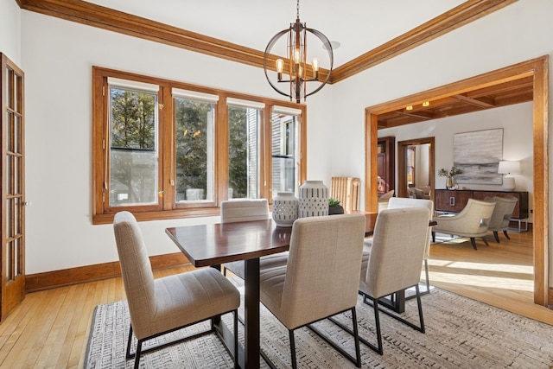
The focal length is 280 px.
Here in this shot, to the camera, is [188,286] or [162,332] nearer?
[162,332]

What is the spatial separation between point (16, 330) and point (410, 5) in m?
4.39

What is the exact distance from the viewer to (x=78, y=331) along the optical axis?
2012 mm

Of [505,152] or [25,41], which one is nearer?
[25,41]

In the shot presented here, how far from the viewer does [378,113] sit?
4109mm

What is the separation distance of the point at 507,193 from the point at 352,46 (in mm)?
4532

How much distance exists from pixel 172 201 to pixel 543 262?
3768mm

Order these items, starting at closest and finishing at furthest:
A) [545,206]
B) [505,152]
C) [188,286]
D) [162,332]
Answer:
[162,332] → [188,286] → [545,206] → [505,152]

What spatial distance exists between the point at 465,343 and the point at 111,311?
8.75ft

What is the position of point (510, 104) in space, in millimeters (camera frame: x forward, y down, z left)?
(5875, -1685, -4955)

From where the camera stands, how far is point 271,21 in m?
3.06

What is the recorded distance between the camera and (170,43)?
3340mm

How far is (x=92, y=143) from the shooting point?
2.94m

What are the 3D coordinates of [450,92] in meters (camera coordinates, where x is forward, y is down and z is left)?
(3.11, -1.04, -1.95)

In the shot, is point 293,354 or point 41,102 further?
point 41,102

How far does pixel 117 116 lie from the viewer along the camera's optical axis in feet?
10.3

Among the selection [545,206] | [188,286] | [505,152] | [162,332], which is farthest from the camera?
[505,152]

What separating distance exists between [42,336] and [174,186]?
6.14ft

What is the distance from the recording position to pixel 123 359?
1.68 metres

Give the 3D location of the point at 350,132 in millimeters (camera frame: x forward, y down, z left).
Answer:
(4441, -831, -1184)

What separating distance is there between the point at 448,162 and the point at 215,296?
7138 mm

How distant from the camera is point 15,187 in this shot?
245cm

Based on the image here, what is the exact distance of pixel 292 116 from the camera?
176 inches
